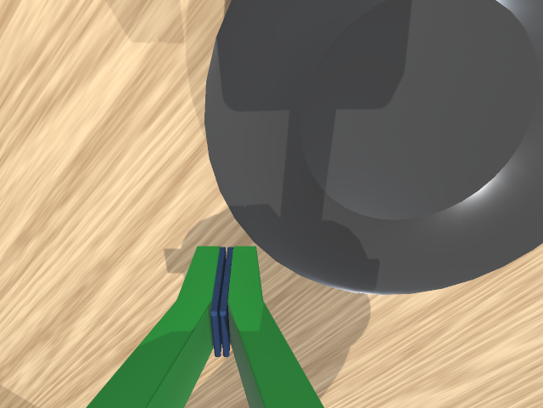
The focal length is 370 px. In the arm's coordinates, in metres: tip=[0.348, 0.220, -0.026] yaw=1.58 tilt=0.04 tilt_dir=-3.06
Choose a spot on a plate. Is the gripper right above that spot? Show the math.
Plate: at (381, 136)
Where the gripper would land: (235, 205)
Error right in the picture ≈ 0.058 m
Error up in the picture ≈ 0.025 m
Picture right, in the arm's axes = (cos(yaw), sin(yaw)) = (cos(1.58), sin(1.58)) = (-0.009, 1.000)
Picture up, in the arm's axes = (-sin(yaw), cos(yaw)) = (-1.000, -0.009)
Move = error right × picture right + error up × picture up = 0.058 × (-0.009, 1.000) + 0.025 × (-1.000, -0.009) = (-0.026, 0.058) m
Target = tip + move = (0.348, 0.220) + (-0.026, 0.058) = (0.322, 0.278) m
Length of the move = √((-0.026)² + 0.058²) = 0.064 m
Lined up (within 0.02 m)? 0.064 ≥ 0.02, so no
